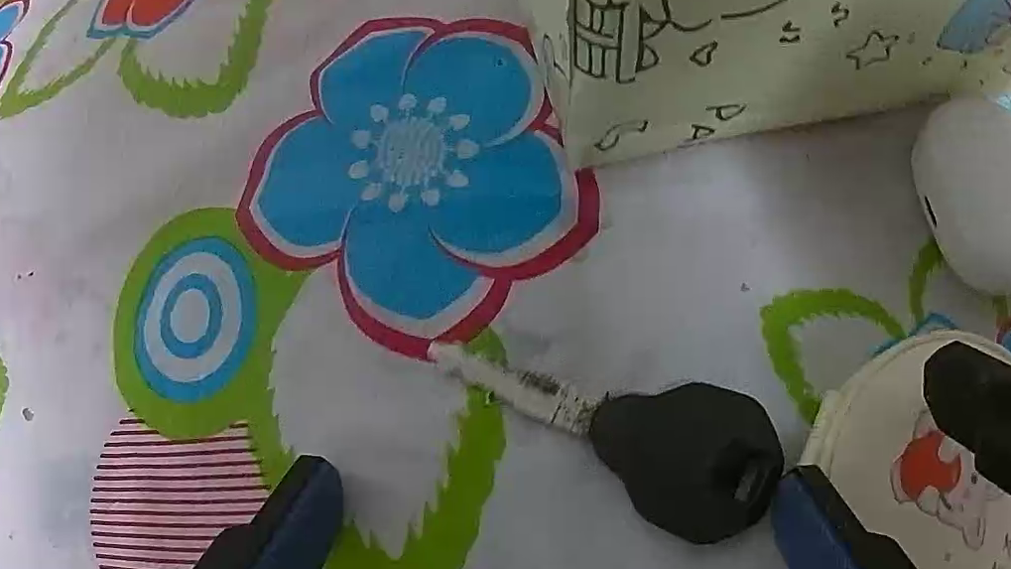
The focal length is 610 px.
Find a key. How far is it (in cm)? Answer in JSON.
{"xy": [695, 454], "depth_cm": 11.0}
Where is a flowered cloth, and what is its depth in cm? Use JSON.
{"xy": [249, 153], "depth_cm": 14.1}
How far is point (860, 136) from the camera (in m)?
0.145
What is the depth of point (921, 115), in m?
0.148
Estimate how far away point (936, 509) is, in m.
0.105
